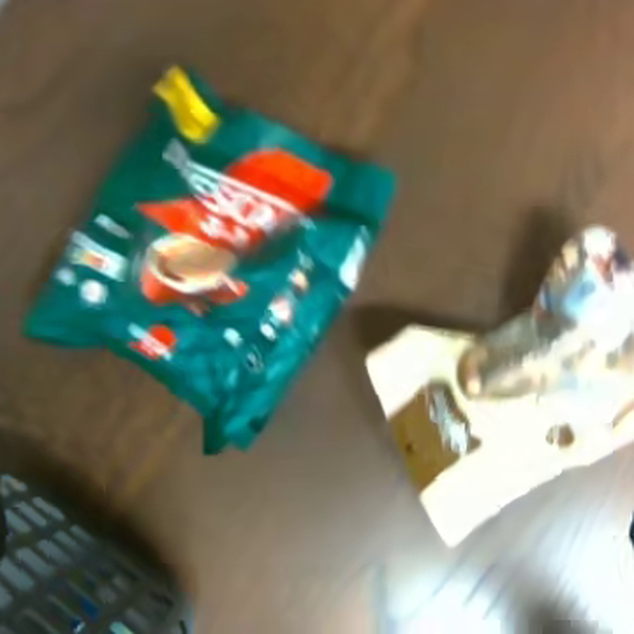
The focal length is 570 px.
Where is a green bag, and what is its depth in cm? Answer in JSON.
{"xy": [212, 263], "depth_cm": 37.9}
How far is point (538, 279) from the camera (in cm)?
43.8
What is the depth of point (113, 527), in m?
0.454
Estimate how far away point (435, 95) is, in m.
0.456
